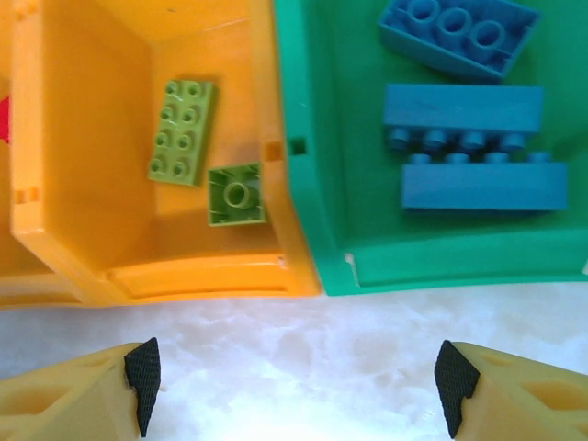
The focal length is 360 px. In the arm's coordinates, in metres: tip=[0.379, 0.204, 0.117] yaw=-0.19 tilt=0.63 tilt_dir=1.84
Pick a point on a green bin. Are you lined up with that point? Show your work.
Green bin: at (312, 165)
Spot straight below the gripper: (356, 309)
Offset right in the image ~ -0.001 m
Offset up in the image ~ 0.060 m
Image right, in the arm's axes = (cos(yaw), sin(yaw)) = (cos(-0.19), sin(-0.19)) = (0.982, -0.189)
Image up, in the arm's axes = (-sin(yaw), cos(yaw)) = (0.189, 0.982)
Move = offset right * image right + offset up * image up = -0.001 * (0.982, -0.189) + 0.060 * (0.189, 0.982) = (0.010, 0.059) m
New position = tip + move = (0.379, 0.204) + (0.010, 0.059) = (0.389, 0.263) m
Length of the move = sqrt(0.010**2 + 0.059**2) = 0.060 m
Lined up (within 0.02 m)? 0.060 >= 0.02, so no
